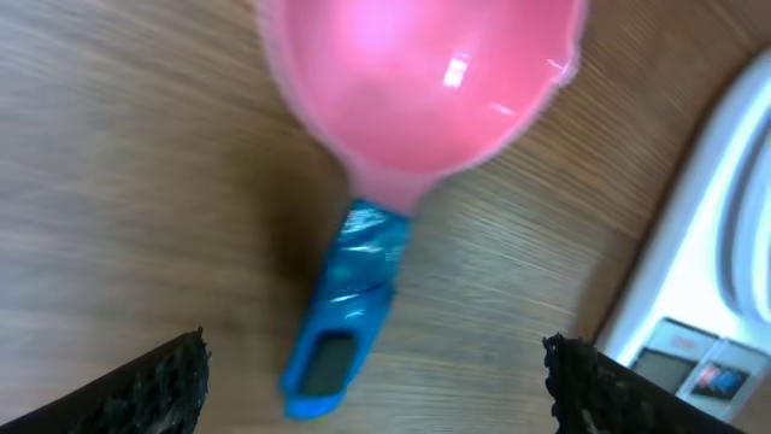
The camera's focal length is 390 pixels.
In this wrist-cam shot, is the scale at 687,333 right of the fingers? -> yes
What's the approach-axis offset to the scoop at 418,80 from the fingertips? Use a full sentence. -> Looking down the gripper's axis, the fingertips are behind the scoop at 418,80 by 50 millimetres.
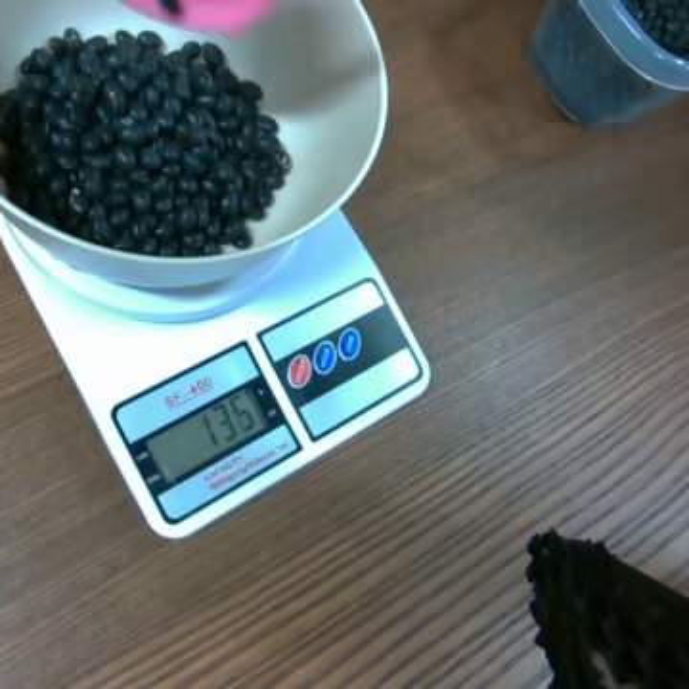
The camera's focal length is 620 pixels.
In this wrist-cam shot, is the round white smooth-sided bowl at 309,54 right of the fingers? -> yes
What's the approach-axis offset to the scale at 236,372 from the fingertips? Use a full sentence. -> Looking down the gripper's axis, the fingertips are behind the scale at 236,372 by 171 millimetres.
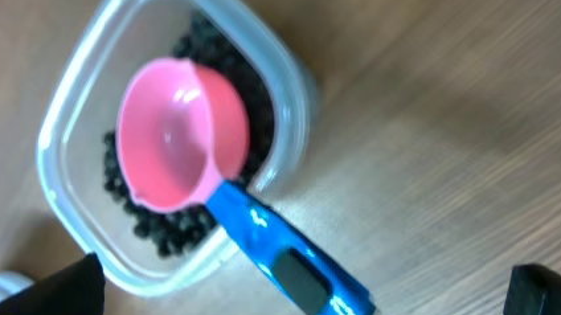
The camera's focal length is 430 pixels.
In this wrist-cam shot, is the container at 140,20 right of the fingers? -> no
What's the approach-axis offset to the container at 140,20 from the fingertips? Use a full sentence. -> Looking down the gripper's axis, the fingertips are behind the container at 140,20 by 135 millimetres.
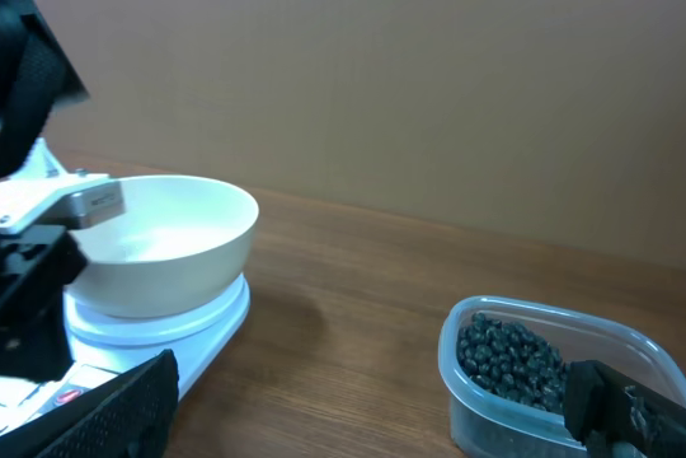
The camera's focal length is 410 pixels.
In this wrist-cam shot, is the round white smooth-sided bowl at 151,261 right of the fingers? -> no
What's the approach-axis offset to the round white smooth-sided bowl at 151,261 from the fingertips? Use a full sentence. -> Looking down the gripper's axis, the fingertips are behind the round white smooth-sided bowl at 151,261 by 162 millimetres.
